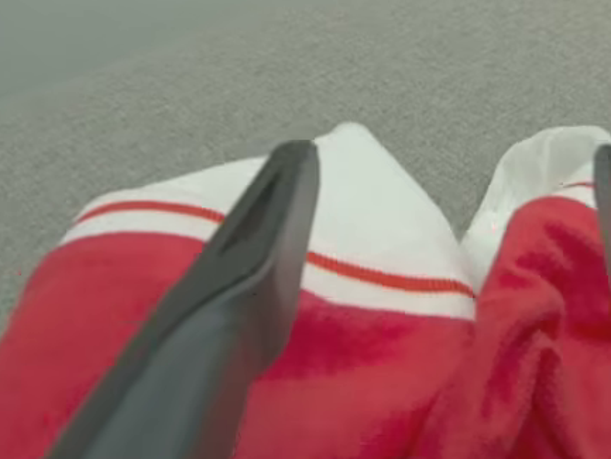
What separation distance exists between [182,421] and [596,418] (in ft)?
0.220

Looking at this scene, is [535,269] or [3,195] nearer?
[535,269]

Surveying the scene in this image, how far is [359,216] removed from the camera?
148 mm

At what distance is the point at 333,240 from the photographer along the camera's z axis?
0.453ft

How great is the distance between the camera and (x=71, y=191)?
0.254 m

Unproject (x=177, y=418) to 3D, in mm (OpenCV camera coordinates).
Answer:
(-12, 18, 71)

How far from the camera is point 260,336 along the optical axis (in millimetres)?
86

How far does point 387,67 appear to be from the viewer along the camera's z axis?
0.308m

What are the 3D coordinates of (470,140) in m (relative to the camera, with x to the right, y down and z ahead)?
(0.065, -0.035, 0.265)

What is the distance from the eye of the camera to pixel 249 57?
32.5cm

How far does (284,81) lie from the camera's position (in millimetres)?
305

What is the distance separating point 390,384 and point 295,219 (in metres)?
0.030

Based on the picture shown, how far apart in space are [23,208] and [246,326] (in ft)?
0.623

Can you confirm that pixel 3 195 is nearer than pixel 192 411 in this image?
No

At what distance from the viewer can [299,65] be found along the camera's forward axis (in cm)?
31.5

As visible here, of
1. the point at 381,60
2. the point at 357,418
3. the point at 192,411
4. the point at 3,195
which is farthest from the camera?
the point at 381,60

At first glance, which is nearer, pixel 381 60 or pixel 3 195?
pixel 3 195

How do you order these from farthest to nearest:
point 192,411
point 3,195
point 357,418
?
point 3,195, point 357,418, point 192,411

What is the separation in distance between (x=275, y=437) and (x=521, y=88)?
233mm

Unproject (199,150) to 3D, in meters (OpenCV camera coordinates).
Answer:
(-0.039, -0.030, 0.267)

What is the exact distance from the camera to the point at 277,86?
0.987 feet

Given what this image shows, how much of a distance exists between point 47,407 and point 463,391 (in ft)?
0.194
